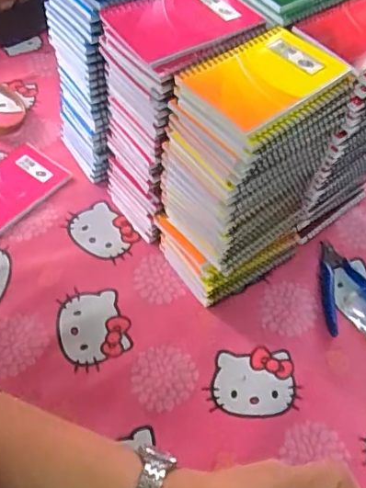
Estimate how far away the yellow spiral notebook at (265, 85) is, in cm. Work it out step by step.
Edges: (175, 93), (353, 74)
Real size ≈ 14.9 cm
Size in the image = √((353 - 175)² + (93 - 74)²) = 179 px
Focal length ≈ 540 px
Depth = focal length · real size / size in the image = 540 · 14.9 / 179 = 44.9 cm
